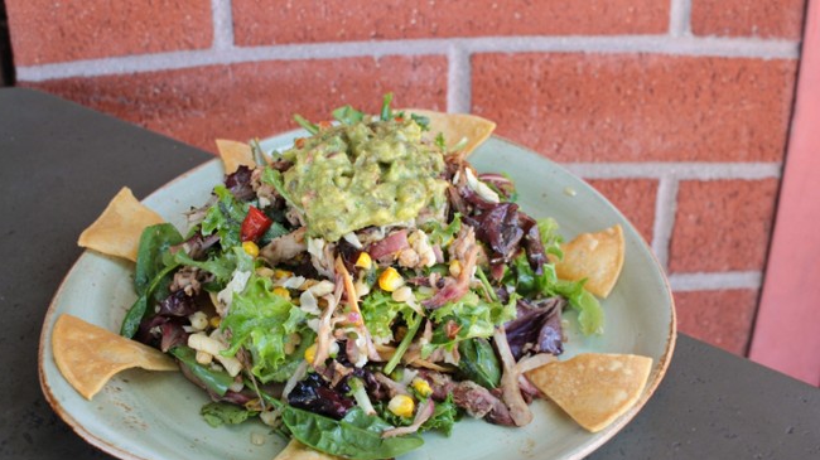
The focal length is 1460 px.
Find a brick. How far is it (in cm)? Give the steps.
Position in the image: (256, 95)
Edge pixels: (25, 83), (445, 80)
Apparent span = sqrt((445 - 25)^2 + (83 - 80)^2) = 420 px
Real span: about 25.5 cm
Distance = focal length * real span / apparent span = 1460 * 25.5 / 420 = 88.6 cm
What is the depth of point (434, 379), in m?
0.611
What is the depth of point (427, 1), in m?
0.861
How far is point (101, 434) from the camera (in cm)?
56.0
